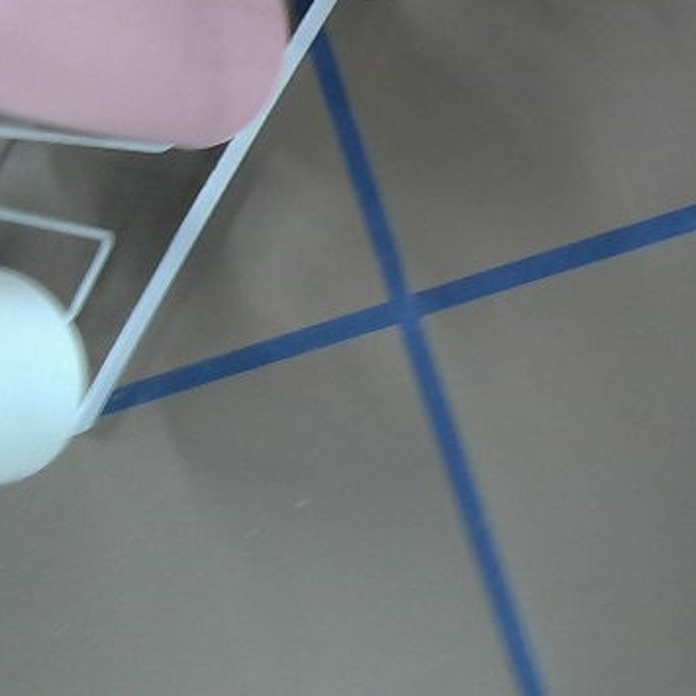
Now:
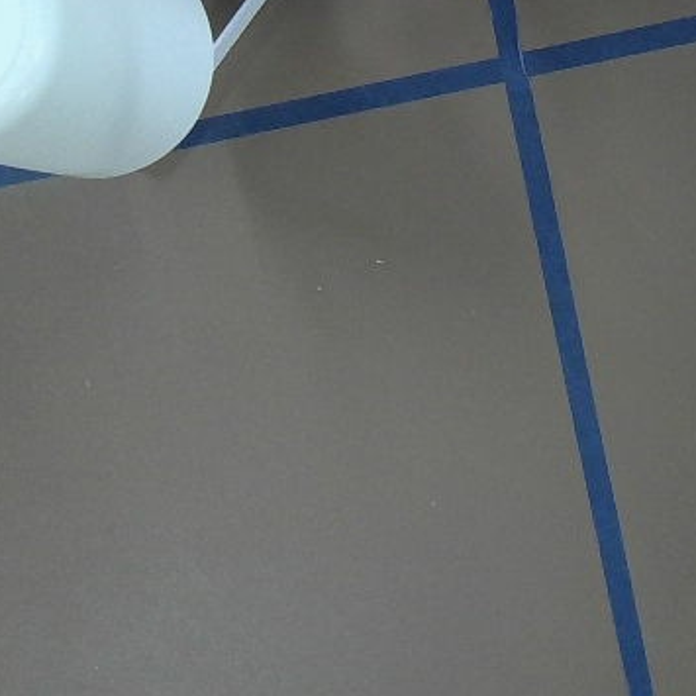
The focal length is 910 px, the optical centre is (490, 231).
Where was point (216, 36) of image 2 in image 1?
[139, 307]
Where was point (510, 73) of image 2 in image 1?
[401, 315]
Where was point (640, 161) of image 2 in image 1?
[533, 389]
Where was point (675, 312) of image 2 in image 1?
[586, 537]
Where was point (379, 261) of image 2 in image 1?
[299, 504]
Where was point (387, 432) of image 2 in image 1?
[322, 669]
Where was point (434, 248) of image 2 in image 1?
[348, 487]
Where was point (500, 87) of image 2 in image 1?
[394, 329]
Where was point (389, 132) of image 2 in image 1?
[297, 380]
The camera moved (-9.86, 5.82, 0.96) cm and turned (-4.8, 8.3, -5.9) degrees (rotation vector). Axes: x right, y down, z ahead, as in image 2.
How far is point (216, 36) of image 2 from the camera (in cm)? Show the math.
Match in image 1: (139, 307)
Lens distortion: small
Without the rotation = (139, 307) rotated by (4.8, -8.3, 5.9) degrees = (-24, 187)
Parallax in x = -24 - 216 = -240 px
Pixels from centre = -24 - 490 = -514 px
Depth = (focal length × move right - pixels from centre × move ahead) / parallax = (910 × (-9.86) - (-514) × 0.96) / (-240) = (-8972.6 - (-493.44)) / (-240) = -8479.16 / (-240) = 35.3 cm
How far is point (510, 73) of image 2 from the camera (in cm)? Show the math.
Match in image 1: (401, 315)
Lens distortion: small
Without the rotation = (401, 315) rotated by (4.8, -8.3, 5.9) degrees = (261, 223)
Parallax in x = 261 - 510 = -249 px
Pixels from centre = 261 - 490 = -229 px
Depth = (focal length × move right - pixels from centre × move ahead) / parallax = (910 × (-9.86) - (-229) × 0.96) / (-249) = (-8972.6 - (-219.84)) / (-249) = -8752.76 / (-249) = 35.2 cm
